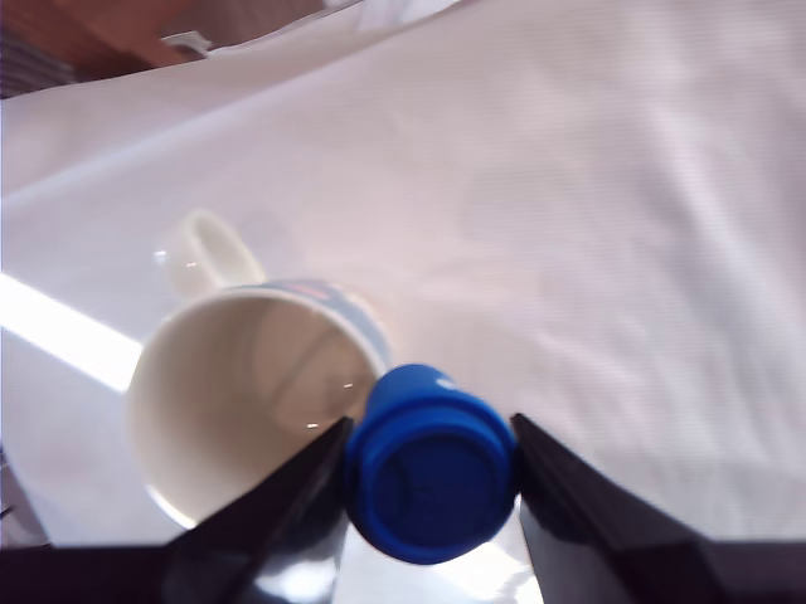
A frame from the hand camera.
line length the capsule at x=430, y=477 to the table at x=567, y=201 = 167 millimeters
the capsule width across = 33 millimeters
lens-to-capsule distance = 104 millimeters
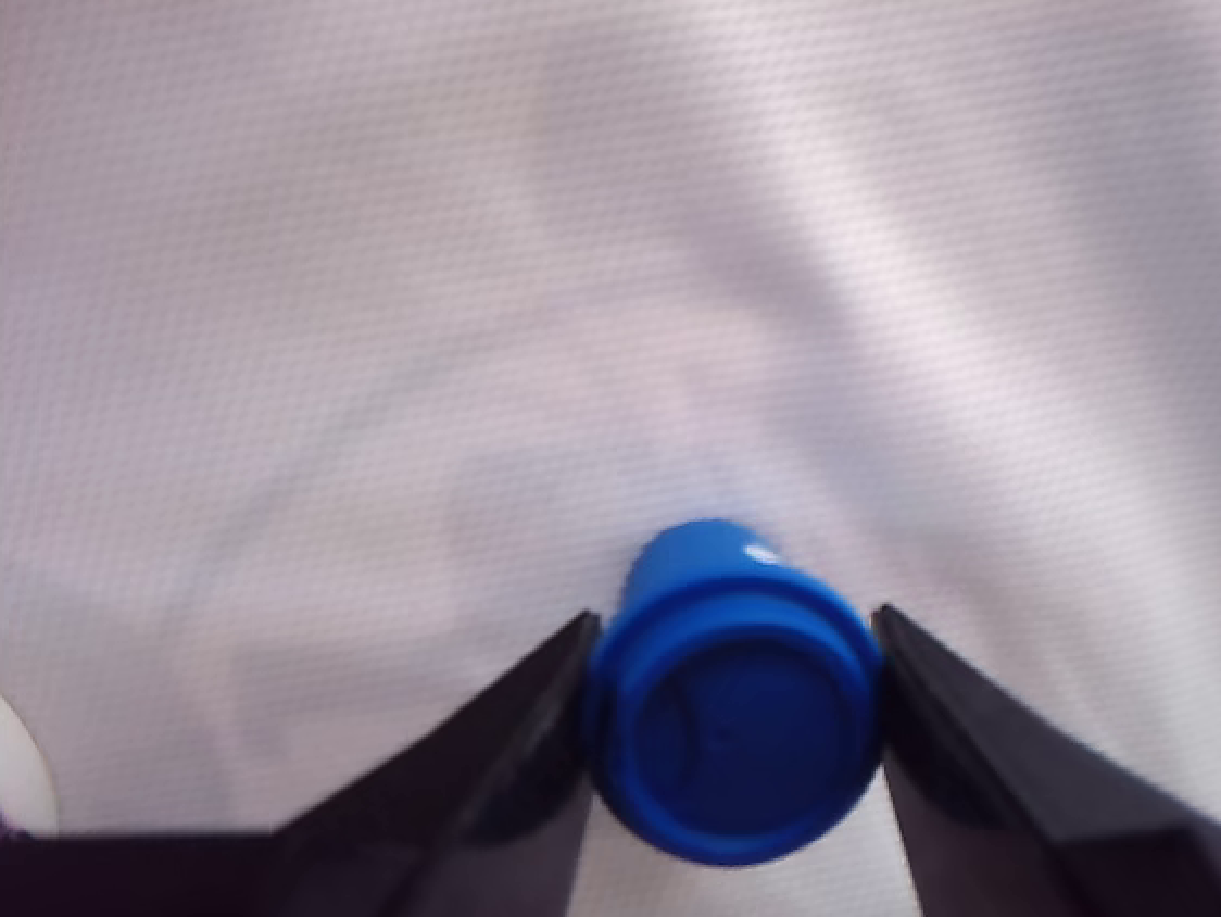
line length the blue coffee capsule at x=733, y=729 to the white-clothed worktop at x=687, y=220 = 71 millimeters
the blue coffee capsule width across = 34 millimeters
lens-to-white-clothed worktop distance = 141 millimeters
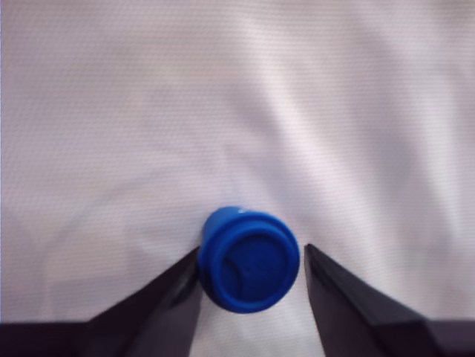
line length the cloth at x=237, y=112 to the capsule at x=249, y=259 = 67 millimeters
lens-to-capsule distance = 110 millimeters
